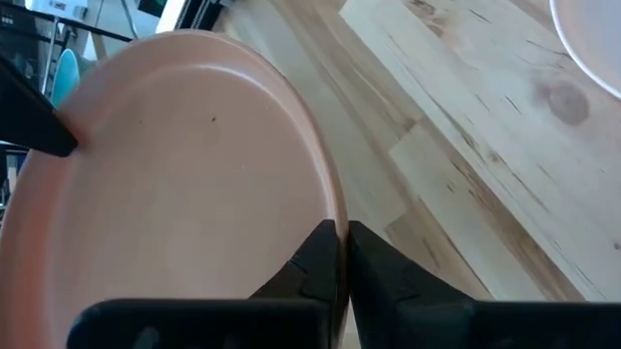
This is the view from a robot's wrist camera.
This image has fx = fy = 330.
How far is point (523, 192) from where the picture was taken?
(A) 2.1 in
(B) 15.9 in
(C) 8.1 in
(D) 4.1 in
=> C
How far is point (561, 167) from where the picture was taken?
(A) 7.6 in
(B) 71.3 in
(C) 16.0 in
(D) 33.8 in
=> A
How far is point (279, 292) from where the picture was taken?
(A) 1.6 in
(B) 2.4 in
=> B
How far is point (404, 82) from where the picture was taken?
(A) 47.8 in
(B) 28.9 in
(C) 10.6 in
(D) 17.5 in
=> C
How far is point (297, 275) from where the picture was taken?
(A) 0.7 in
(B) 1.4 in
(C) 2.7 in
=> C
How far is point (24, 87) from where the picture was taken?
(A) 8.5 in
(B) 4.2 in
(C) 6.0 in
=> C
